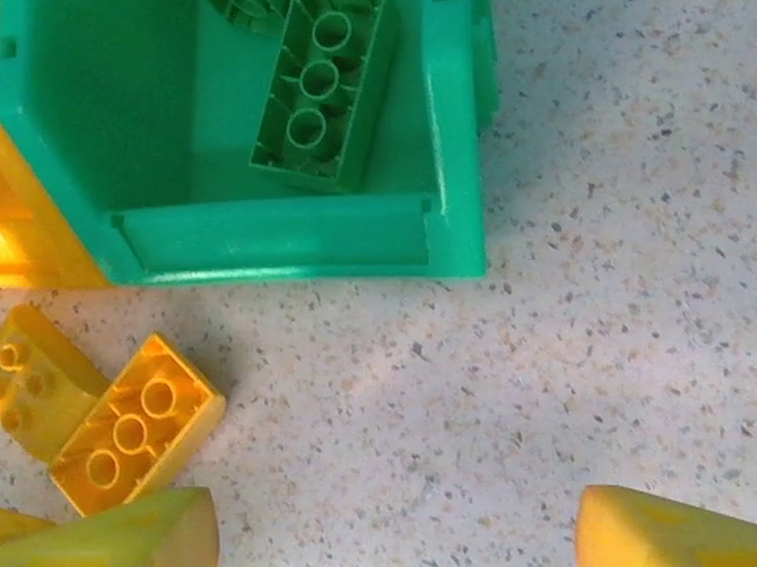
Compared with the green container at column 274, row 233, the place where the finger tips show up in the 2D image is lower.
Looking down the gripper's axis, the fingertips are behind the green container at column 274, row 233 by 10 centimeters.
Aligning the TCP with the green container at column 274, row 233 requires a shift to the left.
